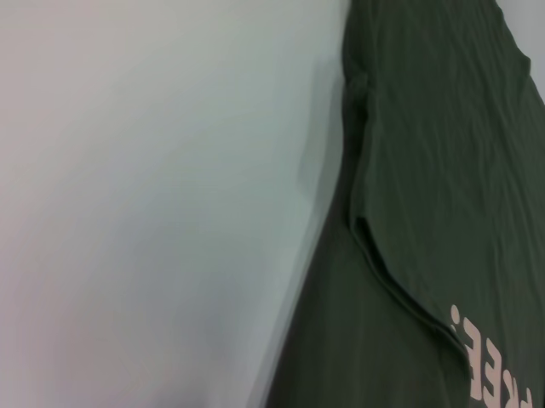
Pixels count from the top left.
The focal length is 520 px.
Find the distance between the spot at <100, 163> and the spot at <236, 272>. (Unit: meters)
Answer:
The actual distance between the spot at <100, 163> and the spot at <236, 272> is close to 0.071 meters.
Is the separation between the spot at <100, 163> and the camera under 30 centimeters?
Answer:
Yes
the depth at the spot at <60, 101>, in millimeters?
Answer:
The spot at <60, 101> appears at a camera distance of 169 millimeters.
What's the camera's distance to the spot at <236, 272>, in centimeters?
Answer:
The spot at <236, 272> has a depth from the camera of 21.3 centimeters.
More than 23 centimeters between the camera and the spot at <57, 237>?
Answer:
No
